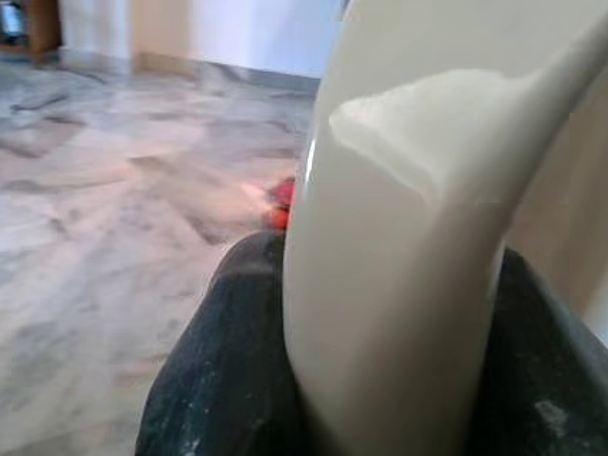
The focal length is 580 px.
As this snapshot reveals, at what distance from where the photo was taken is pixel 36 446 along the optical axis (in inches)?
36.28

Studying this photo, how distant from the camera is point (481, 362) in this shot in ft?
0.203

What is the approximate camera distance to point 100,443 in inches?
37.08

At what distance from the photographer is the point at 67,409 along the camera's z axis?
1.000 meters

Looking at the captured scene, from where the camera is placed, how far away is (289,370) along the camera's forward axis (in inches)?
2.40
